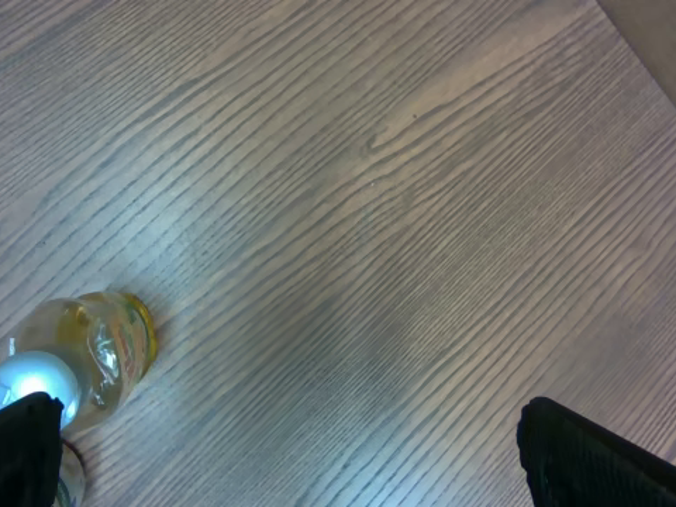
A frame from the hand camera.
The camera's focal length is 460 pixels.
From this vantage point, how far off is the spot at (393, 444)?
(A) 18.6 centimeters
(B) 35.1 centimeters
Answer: B
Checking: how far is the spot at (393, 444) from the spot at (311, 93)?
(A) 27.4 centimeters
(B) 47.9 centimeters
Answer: A
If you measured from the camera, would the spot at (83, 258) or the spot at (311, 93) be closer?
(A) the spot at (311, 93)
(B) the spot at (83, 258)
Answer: B
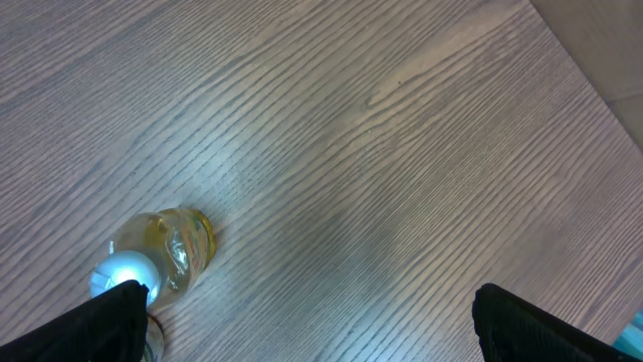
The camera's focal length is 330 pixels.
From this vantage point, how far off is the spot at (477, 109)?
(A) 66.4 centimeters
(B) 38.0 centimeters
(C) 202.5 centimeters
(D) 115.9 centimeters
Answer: B
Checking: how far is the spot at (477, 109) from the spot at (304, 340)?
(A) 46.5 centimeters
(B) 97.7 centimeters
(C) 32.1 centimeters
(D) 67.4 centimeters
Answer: C
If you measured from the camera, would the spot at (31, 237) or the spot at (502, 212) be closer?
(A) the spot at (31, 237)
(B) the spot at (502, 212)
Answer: A
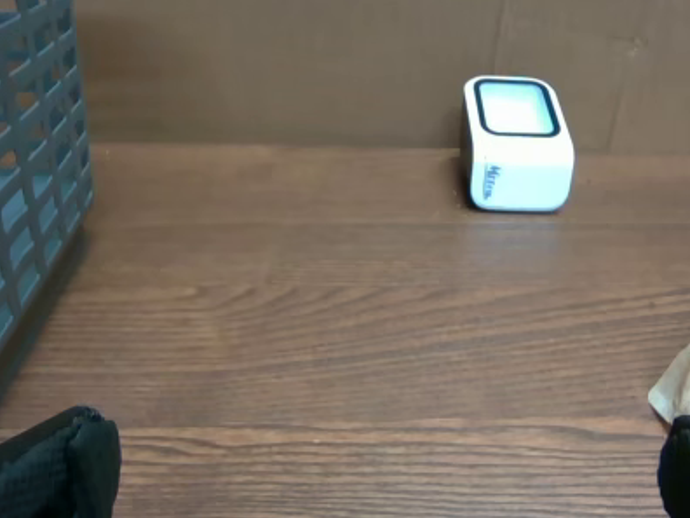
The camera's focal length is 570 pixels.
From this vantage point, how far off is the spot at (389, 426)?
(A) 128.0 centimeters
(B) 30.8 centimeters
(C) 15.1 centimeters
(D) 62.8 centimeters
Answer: B
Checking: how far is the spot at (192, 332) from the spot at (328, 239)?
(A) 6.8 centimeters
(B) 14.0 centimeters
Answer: B
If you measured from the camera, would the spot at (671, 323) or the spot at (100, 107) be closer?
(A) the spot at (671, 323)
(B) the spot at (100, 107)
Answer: A
